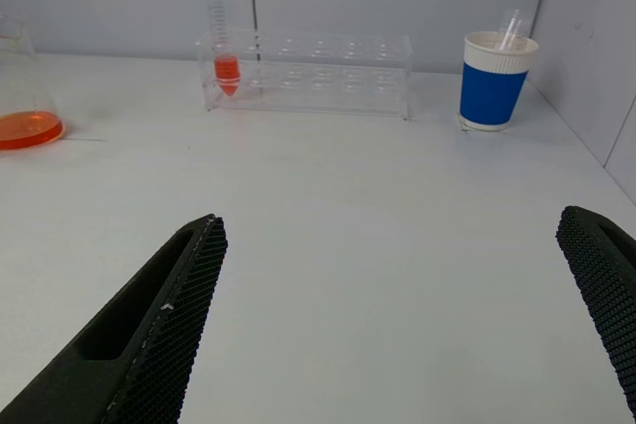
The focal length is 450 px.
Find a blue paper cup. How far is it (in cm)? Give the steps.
Location: (495, 69)
Endpoints: (494, 130), (501, 51)
Span in pixels = sqrt((501 - 494)**2 + (130 - 51)**2) = 79 px
Real span ~ 8.7 cm
Distance = focal length * real span / span in pixels = 450 * 8.7 / 79 = 49.6 cm
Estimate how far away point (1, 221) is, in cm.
33.8
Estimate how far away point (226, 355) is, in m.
0.253
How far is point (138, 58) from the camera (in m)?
0.646
